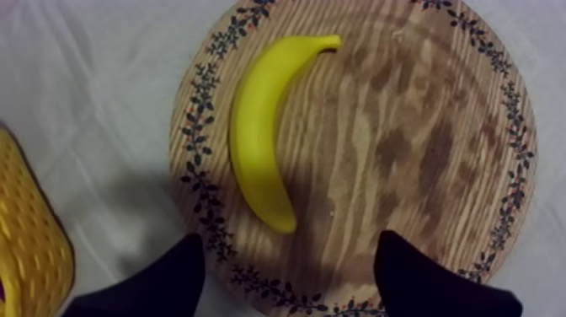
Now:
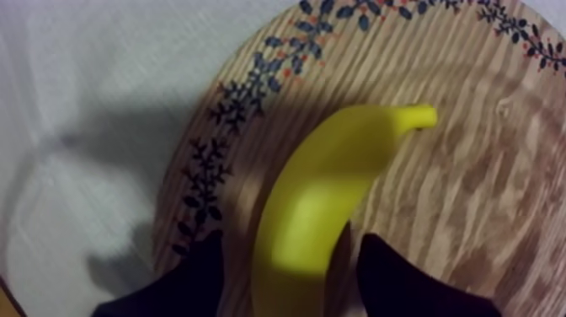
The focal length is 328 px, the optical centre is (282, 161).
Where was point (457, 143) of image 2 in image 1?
[363, 59]
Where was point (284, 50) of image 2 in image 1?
[247, 14]
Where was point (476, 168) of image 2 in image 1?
[380, 74]
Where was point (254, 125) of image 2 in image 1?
[232, 54]
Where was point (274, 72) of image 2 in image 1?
[242, 26]
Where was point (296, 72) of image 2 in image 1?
[255, 25]
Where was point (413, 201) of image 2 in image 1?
[336, 95]
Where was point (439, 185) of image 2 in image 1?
[353, 85]
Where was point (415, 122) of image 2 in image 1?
[326, 43]
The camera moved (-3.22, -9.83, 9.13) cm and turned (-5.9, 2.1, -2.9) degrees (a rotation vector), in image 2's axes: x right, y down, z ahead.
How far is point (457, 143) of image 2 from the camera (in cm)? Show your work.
In image 1: (363, 59)
Lens distortion: too large to triangulate
Depth by eye ≈ 15.8 cm
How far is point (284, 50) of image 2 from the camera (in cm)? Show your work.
In image 1: (247, 14)
Lens distortion: too large to triangulate
Depth by eye ≈ 14.7 cm
